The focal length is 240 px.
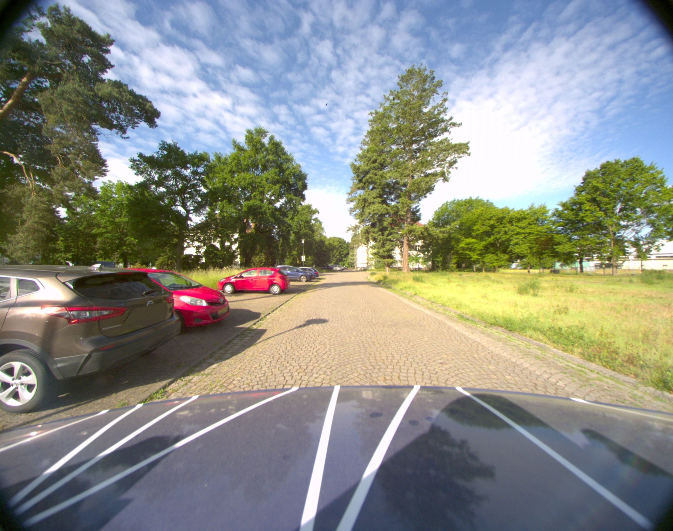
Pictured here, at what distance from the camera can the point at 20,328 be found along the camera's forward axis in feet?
7.83

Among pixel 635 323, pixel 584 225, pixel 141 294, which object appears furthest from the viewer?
pixel 584 225

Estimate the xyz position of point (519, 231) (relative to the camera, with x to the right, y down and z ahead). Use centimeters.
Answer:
(2514, -503, 3271)

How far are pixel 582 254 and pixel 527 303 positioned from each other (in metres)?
23.3

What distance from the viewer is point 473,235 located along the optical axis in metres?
38.9

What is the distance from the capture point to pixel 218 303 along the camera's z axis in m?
6.10

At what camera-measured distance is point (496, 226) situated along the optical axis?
3677 cm

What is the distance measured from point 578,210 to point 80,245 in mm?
71357

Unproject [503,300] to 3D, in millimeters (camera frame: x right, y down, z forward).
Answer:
(7001, 1362, 9979)

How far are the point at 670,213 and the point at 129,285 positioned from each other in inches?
1350

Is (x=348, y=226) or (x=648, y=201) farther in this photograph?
(x=348, y=226)

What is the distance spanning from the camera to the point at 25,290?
2686 millimetres

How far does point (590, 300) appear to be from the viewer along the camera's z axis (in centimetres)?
1030

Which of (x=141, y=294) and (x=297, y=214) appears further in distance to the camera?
(x=297, y=214)

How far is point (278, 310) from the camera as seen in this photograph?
914 cm

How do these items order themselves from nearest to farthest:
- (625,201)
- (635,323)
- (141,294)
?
1. (141,294)
2. (635,323)
3. (625,201)

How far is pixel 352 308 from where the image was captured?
9191 millimetres

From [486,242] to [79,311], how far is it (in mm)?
43756

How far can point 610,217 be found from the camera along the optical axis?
888 inches

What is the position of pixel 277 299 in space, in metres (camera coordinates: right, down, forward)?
(-3.03, 1.60, 11.87)

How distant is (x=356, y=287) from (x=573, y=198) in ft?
84.2

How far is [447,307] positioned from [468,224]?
35.5 m

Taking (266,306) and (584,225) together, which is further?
(584,225)
